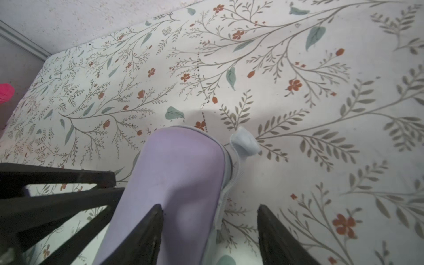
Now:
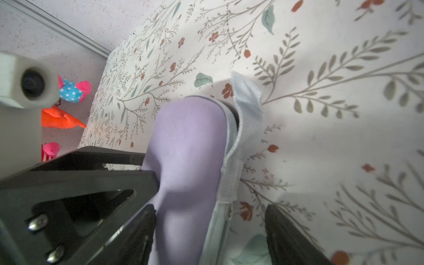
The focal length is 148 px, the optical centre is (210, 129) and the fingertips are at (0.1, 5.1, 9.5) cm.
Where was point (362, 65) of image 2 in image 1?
[289, 127]
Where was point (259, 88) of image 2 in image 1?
[224, 131]
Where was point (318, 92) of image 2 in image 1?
[264, 141]
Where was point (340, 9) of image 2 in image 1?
[276, 86]
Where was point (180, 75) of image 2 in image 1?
[149, 104]
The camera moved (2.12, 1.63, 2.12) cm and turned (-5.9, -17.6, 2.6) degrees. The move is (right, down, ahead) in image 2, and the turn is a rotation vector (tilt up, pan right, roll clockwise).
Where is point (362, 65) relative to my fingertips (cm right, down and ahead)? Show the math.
Same point in image 1: (289, 127)
Lens distortion: small, but non-square pixels can throw off triangulation
Depth by eye ≈ 8.8 cm
Right of the camera ≈ 9.1 cm
Down from the camera ≈ -3.6 cm
Offset = (right, down, depth) - fingertips = (9.1, -3.6, 8.8) - (0.1, 5.1, 9.5) = (9.0, -8.7, -0.7) cm
Between the fingers? no
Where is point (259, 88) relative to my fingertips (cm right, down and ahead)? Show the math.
Same point in image 1: (224, 131)
Lens distortion: small, but non-square pixels can throw off triangulation
Depth by eye ≈ 12.7 cm
Right of the camera ≈ 4.2 cm
Down from the camera ≈ -3.3 cm
Offset = (right, down, depth) - fingertips = (4.2, -3.3, 12.7) - (0.1, 5.1, 9.5) = (4.1, -8.4, 3.2) cm
Between the fingers? no
